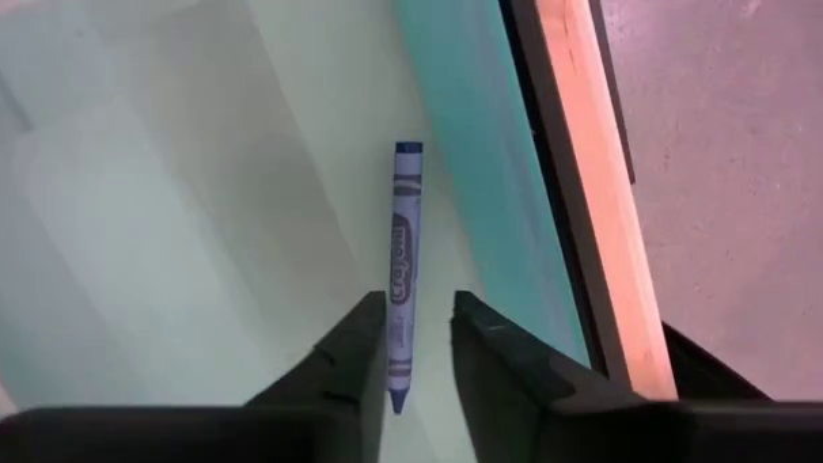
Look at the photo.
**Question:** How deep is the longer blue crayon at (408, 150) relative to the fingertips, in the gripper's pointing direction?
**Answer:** 3.9 cm.

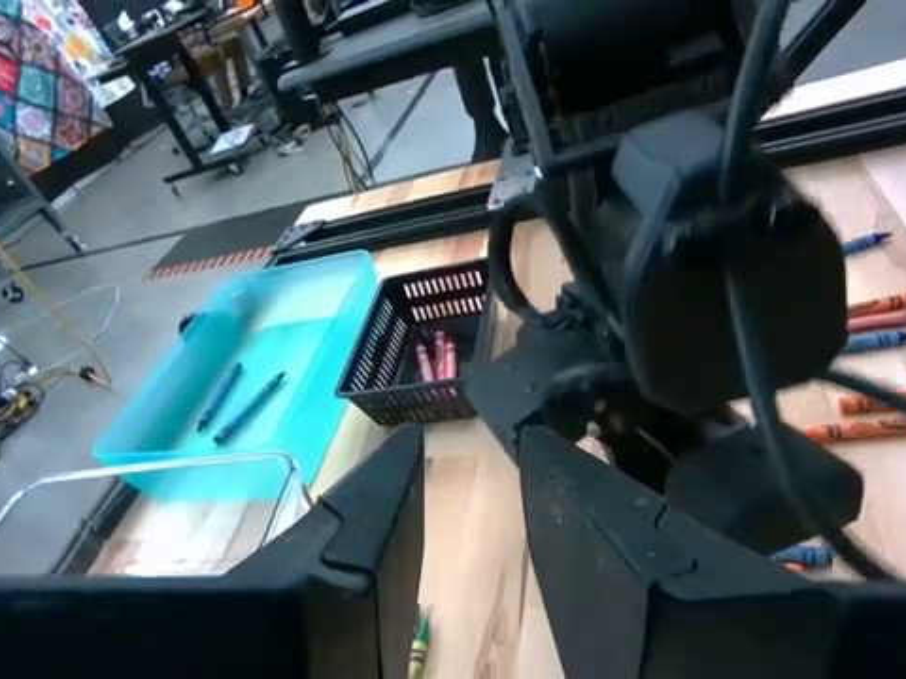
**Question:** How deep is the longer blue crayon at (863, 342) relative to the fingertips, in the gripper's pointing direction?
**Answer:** 27.0 cm.

